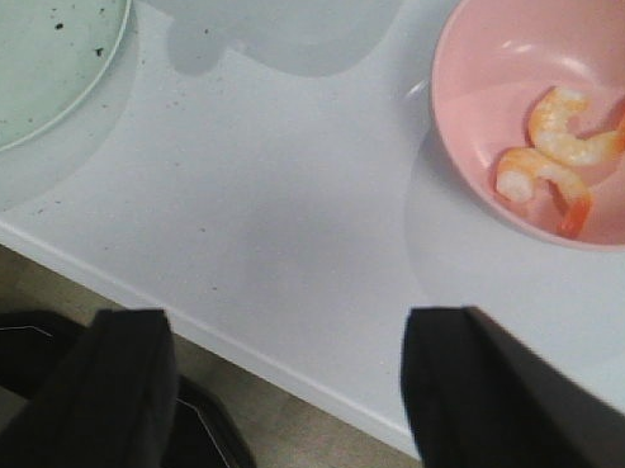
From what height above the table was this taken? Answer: Roughly 302 millimetres.
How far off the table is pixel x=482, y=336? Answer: Roughly 202 millimetres.
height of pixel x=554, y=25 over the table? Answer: Roughly 29 millimetres.
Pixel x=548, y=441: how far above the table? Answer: Roughly 223 millimetres.
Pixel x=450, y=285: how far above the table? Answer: Roughly 0 millimetres.
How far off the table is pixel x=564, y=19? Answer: Roughly 32 millimetres.
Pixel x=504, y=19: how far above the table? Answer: Roughly 36 millimetres.
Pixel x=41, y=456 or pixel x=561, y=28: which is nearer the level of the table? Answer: Pixel x=561, y=28.
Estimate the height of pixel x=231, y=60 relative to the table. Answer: Roughly 0 millimetres.
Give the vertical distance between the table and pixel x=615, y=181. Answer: Roughly 18 millimetres.
